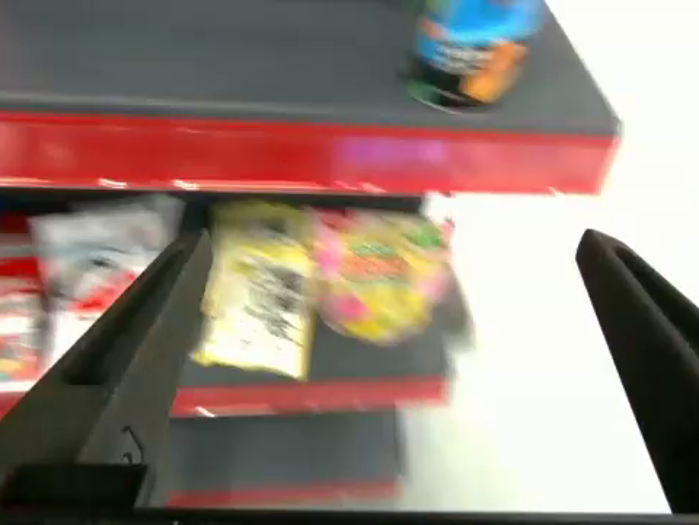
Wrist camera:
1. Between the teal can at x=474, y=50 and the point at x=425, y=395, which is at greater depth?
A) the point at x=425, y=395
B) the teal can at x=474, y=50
A
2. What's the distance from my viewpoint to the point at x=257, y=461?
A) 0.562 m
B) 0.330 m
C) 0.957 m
C
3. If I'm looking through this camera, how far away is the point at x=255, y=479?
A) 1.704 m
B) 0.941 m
B
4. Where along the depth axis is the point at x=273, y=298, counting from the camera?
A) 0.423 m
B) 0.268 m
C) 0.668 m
C
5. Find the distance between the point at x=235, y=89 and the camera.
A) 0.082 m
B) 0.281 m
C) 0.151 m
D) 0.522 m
B
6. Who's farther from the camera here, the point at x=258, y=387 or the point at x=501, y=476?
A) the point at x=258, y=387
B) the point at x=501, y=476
B
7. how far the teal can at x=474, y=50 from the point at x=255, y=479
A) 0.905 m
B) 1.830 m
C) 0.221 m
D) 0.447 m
A
